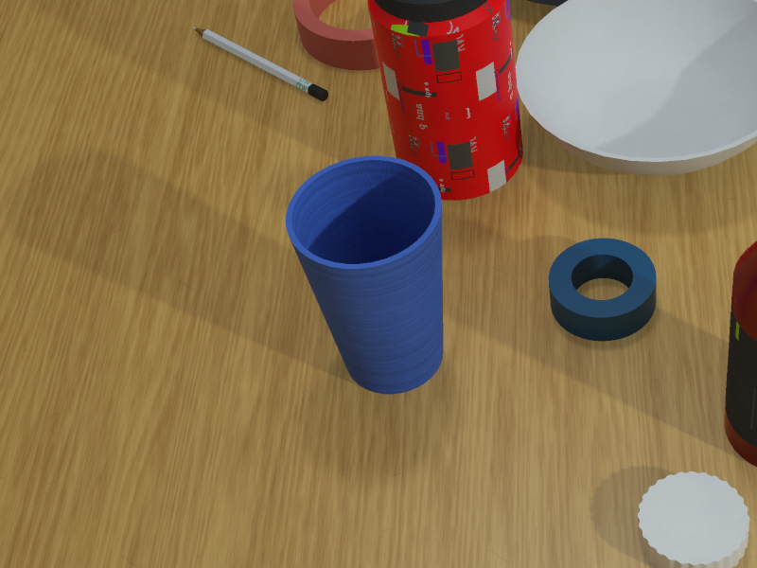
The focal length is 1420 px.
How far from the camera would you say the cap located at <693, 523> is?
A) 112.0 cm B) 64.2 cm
B

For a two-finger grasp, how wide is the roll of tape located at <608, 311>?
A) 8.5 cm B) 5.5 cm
B

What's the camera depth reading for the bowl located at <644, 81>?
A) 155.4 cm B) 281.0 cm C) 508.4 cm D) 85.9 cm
D

